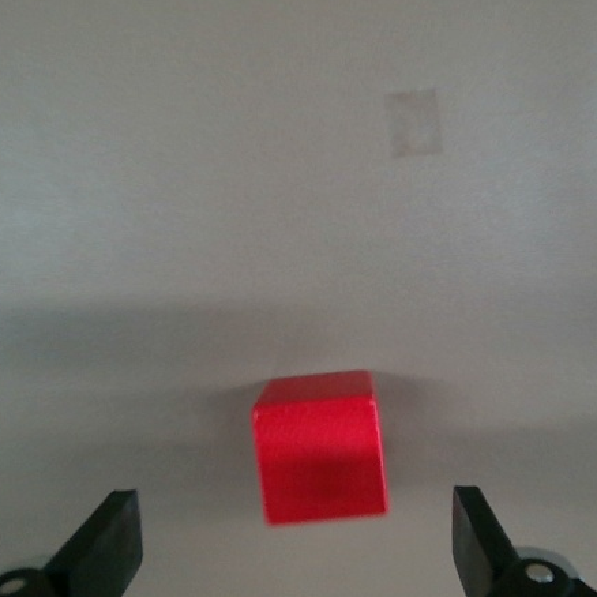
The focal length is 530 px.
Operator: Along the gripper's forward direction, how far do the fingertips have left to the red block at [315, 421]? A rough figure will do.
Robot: roughly 4 cm
